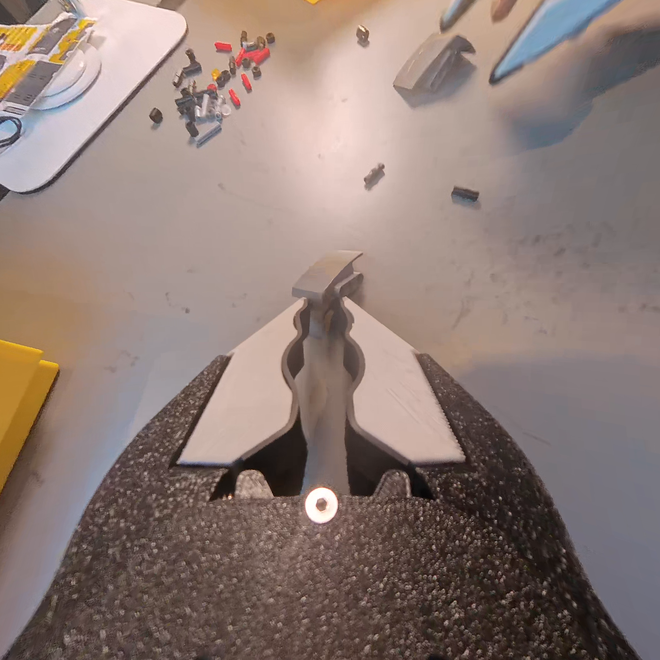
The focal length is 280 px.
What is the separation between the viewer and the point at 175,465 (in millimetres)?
63

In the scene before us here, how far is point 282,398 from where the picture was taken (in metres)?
0.08

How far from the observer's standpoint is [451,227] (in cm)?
17.2

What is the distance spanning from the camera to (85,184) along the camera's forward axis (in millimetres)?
227

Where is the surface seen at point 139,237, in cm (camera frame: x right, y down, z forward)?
(-14.1, -6.8, 20.4)

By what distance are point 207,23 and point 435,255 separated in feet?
1.05

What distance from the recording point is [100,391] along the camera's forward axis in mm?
174

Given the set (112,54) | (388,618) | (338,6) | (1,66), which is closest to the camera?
(388,618)

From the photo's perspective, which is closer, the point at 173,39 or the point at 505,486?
the point at 505,486

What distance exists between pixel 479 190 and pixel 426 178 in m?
0.03

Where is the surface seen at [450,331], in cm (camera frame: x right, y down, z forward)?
(6.7, 0.1, 15.5)

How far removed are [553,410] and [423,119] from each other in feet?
0.67

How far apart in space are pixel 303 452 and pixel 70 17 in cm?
46.6

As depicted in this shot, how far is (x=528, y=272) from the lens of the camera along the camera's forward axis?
158 mm

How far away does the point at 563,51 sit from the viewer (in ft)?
0.65

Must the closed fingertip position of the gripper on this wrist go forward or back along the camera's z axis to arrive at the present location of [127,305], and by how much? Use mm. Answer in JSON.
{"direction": "forward", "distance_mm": 36}

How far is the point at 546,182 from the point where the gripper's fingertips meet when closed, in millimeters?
156

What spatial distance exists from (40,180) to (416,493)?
34.8cm

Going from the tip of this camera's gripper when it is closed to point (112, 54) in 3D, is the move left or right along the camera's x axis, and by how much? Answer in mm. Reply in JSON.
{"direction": "left", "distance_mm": 207}

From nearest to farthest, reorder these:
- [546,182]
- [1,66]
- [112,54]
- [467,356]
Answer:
1. [467,356]
2. [546,182]
3. [112,54]
4. [1,66]

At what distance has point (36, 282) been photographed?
0.672 feet

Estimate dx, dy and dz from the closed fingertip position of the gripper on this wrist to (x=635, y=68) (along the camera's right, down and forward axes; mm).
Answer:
(204, -160, 32)

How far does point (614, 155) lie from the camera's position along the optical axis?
170 millimetres

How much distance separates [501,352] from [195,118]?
0.29 m

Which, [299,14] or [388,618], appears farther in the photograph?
[299,14]

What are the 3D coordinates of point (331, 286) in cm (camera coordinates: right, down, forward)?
(0.1, -2.4, 15.3)
